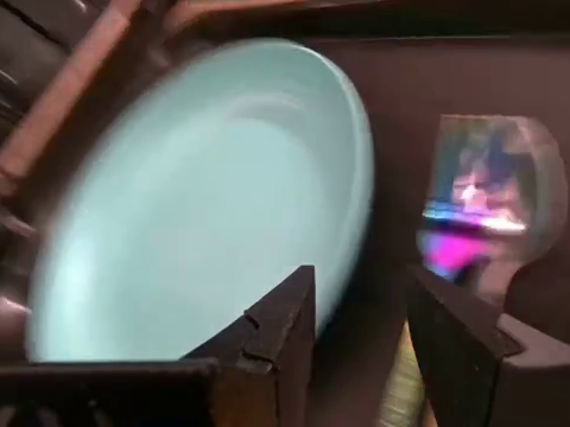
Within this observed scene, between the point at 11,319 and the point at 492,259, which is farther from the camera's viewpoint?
the point at 11,319

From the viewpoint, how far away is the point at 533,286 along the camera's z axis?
0.14m

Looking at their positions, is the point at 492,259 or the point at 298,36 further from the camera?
the point at 298,36

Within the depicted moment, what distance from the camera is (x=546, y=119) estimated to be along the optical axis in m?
0.17

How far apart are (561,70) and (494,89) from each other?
3.0 centimetres

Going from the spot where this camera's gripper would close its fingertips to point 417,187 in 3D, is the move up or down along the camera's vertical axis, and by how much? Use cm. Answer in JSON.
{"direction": "up", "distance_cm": 3.1}

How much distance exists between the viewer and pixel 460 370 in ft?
0.22

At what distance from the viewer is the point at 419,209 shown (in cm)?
18.6

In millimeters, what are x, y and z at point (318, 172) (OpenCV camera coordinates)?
(20, -24, 222)

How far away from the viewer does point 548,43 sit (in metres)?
0.18

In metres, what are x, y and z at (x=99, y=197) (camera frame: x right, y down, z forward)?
(-0.138, -0.012, 0.306)

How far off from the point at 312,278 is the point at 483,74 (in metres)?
0.17

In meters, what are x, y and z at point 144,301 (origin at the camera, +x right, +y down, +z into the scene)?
(-0.092, 0.059, 0.267)

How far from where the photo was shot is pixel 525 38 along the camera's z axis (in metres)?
0.19

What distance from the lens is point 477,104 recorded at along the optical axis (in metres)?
0.19

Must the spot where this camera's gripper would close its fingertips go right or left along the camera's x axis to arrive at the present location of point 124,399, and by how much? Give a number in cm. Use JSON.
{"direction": "left", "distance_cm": 3.7}

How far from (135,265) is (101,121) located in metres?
0.22

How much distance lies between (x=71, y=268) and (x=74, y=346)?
0.06 metres

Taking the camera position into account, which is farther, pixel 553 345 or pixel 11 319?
pixel 11 319

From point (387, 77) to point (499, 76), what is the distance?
0.07 meters

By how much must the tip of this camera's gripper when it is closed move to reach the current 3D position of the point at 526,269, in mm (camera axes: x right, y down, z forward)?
(75, 5, 39)

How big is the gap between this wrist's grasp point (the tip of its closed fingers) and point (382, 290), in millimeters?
79

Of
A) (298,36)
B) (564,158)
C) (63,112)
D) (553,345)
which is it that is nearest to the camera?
(553,345)

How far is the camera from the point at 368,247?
7.62 inches

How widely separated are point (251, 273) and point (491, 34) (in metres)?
0.19

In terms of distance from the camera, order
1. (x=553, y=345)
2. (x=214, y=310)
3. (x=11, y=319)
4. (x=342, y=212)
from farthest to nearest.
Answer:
(x=11, y=319), (x=214, y=310), (x=342, y=212), (x=553, y=345)

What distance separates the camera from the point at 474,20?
8.10 inches
